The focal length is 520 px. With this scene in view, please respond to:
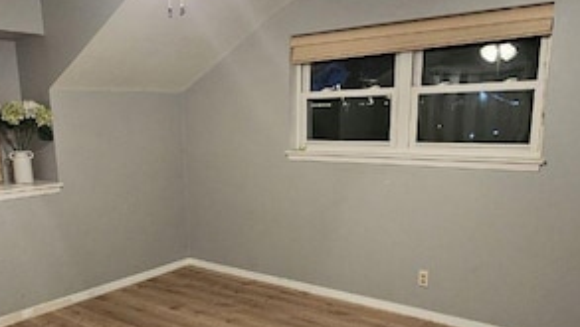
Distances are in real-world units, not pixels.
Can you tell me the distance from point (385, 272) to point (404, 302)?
240 mm

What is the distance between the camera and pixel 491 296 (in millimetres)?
3234

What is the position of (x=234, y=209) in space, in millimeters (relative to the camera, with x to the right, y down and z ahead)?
(-480, 394, 4355)

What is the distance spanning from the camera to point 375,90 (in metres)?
3.72

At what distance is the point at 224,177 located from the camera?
4.38 meters

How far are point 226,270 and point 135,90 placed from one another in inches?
65.8

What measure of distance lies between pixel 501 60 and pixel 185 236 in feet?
9.58

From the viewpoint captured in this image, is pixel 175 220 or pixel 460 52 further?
pixel 175 220

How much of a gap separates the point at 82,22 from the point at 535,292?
3.19 meters

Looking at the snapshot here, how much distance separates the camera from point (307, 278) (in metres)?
4.00

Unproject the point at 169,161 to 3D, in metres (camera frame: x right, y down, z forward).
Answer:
(-1.06, 0.00, 4.49)

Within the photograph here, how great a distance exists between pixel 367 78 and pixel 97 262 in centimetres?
243

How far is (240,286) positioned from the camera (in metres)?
4.15

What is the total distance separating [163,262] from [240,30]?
6.68 feet

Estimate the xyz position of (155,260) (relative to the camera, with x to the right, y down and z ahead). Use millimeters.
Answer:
(-1182, 848, 4401)

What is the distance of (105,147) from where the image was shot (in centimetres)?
397

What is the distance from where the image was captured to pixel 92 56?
11.4ft

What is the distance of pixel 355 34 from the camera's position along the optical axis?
359 centimetres

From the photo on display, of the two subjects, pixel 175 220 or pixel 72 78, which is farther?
pixel 175 220

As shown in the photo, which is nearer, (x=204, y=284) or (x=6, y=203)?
(x=6, y=203)

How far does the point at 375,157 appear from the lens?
364 cm
